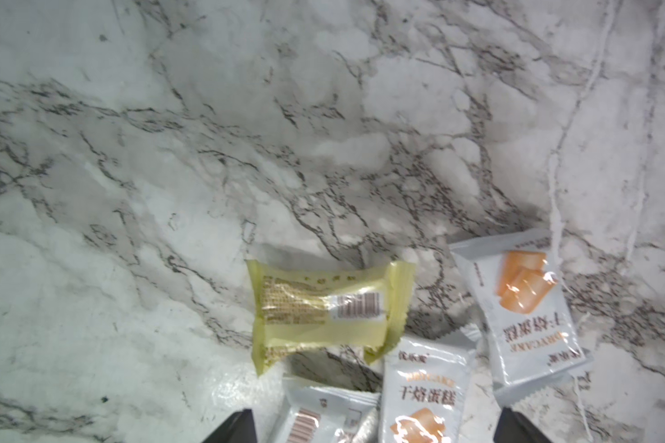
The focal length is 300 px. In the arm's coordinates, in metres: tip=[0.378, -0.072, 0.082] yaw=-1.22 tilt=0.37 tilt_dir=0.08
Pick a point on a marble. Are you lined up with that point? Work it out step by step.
Marble: pixel (168, 129)
Spot straight below the gripper: (359, 349)
Gap right in the image ≈ -0.094 m
Gap up in the image ≈ 0.102 m
Image right, in the arm's axes = (cos(yaw), sin(yaw)) = (cos(-1.22), sin(-1.22)) = (0.344, -0.939)
Image up, in the arm's axes = (-sin(yaw), cos(yaw)) = (0.939, 0.344)
Move = gap right × image right + gap up × image up = -0.094 × (0.344, -0.939) + 0.102 × (0.939, 0.344) = (0.063, 0.123) m
New position = tip + move = (0.378, -0.072) + (0.063, 0.123) = (0.441, 0.051) m
Length of the move = √(0.063² + 0.123²) = 0.138 m
Lined up (within 0.02 m)? 0.138 ≥ 0.02, so no
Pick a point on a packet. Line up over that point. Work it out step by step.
Packet: pixel (318, 309)
Spot straight below the gripper: (359, 349)
Gap right in the image ≈ -0.020 m
Gap up in the image ≈ 0.020 m
Image right, in the arm's axes = (cos(yaw), sin(yaw)) = (cos(-1.22), sin(-1.22)) = (0.344, -0.939)
Image up, in the arm's axes = (-sin(yaw), cos(yaw)) = (0.939, 0.344)
Move = gap right × image right + gap up × image up = -0.020 × (0.344, -0.939) + 0.020 × (0.939, 0.344) = (0.012, 0.026) m
New position = tip + move = (0.378, -0.072) + (0.012, 0.026) = (0.390, -0.046) m
Length of the move = √(0.012² + 0.026²) = 0.029 m
Lined up before moving (within 0.02 m)? 0.029 ≥ 0.02, so no
